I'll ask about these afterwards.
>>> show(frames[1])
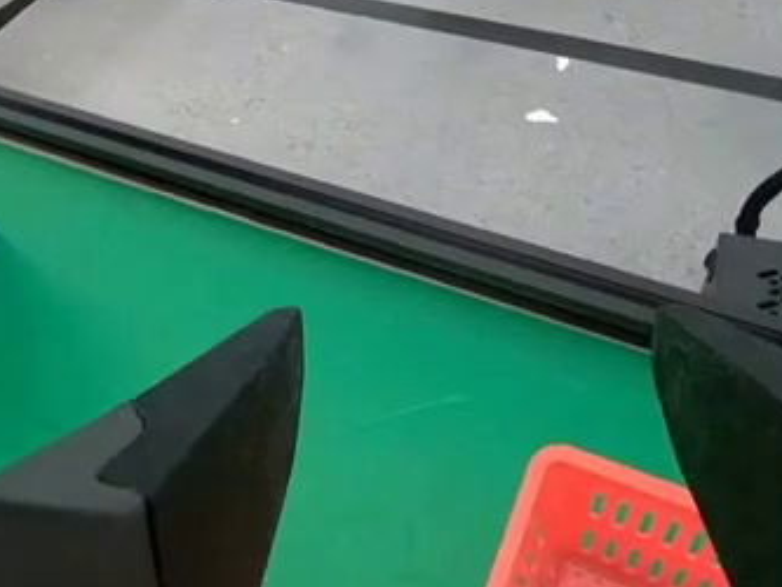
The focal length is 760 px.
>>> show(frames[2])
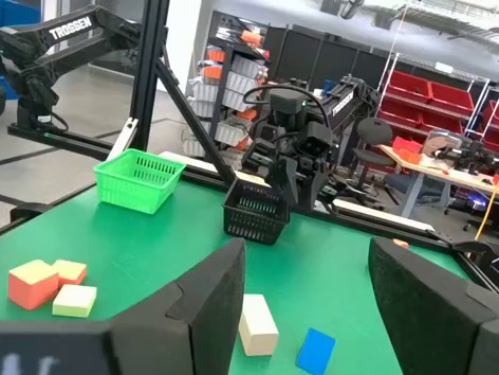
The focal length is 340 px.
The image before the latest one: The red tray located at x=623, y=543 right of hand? yep
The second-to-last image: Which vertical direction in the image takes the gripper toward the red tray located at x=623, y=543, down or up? down
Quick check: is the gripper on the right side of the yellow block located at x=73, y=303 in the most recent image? yep
